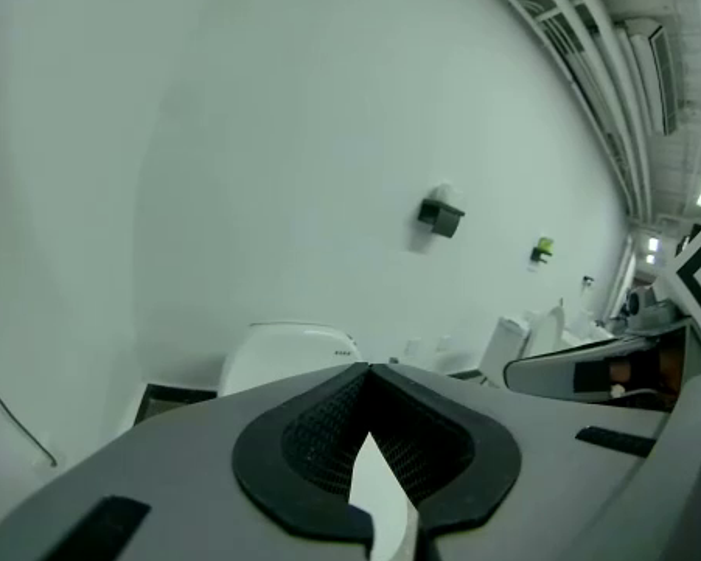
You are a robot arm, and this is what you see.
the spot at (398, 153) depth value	83.3cm
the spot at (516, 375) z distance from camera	14.6cm
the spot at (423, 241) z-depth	103.1cm
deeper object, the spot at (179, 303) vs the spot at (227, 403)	the spot at (179, 303)
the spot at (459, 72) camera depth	76.8cm
